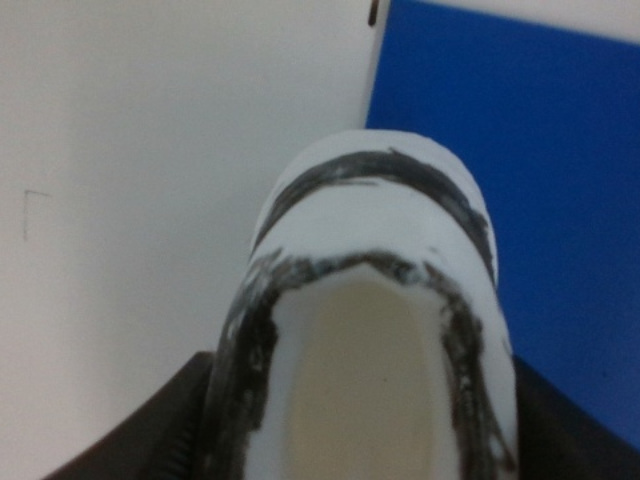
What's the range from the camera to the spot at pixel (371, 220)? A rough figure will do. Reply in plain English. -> 101 millimeters, roughly.
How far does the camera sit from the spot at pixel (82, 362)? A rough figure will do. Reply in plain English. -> Maybe 179 millimeters.
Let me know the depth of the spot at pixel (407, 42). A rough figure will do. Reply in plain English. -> Looks like 137 millimeters.
